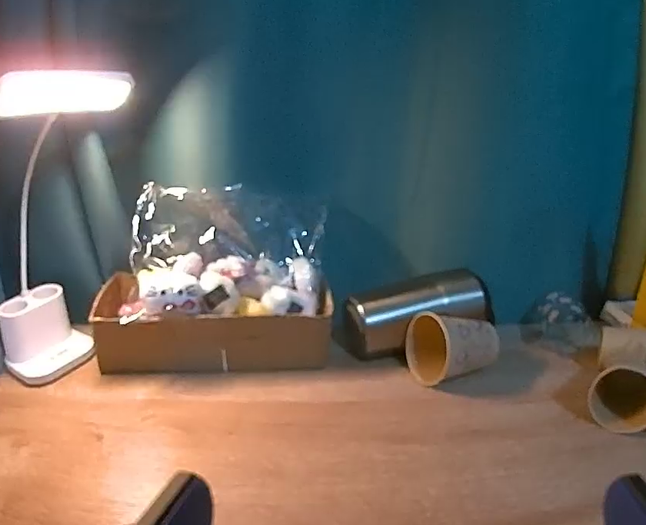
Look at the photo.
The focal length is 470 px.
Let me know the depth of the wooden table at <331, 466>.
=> approx. 34.9 centimetres
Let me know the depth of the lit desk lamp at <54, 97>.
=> approx. 37.2 centimetres
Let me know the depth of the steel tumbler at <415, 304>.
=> approx. 50.4 centimetres
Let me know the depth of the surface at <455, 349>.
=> approx. 44.5 centimetres
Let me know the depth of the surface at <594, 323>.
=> approx. 63.3 centimetres
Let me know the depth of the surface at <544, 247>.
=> approx. 59.0 centimetres
